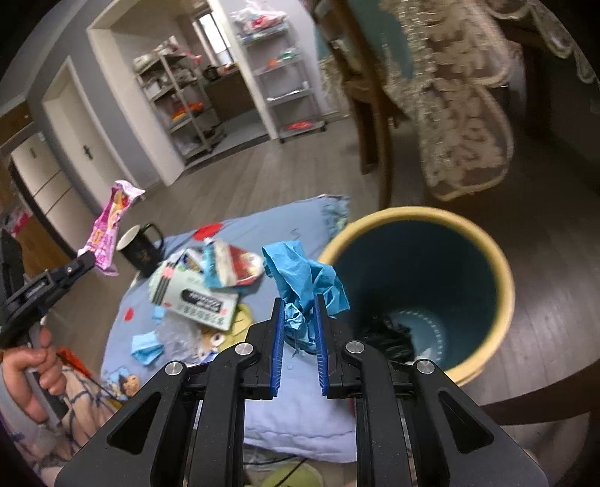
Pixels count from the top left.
* **the spot at 239,139 observed depth:** 84.0 inches
* **distance from camera to the green-white box:** 12.2 inches
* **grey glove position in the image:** not in frame
* **greater camera distance (the spot at 333,174, the crumpled blue glove at 304,285):** the spot at 333,174
* **which farther the red-white wrapper at 236,270 or the spot at 264,186:** the spot at 264,186
